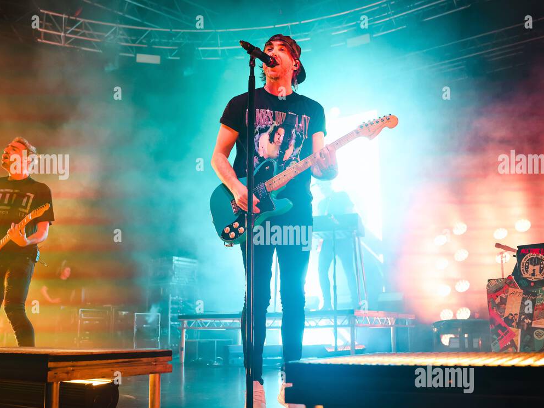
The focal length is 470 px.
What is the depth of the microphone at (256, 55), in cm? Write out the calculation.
Opposite edges: (239, 42), (277, 64)
Actual size across the view: about 17.9 cm
Apparent size = sqrt((277 - 239)^2 + (64 - 42)^2) = 44 px
Depth = focal length * actual size / apparent size = 470 * 17.9 / 44 = 191.2 cm
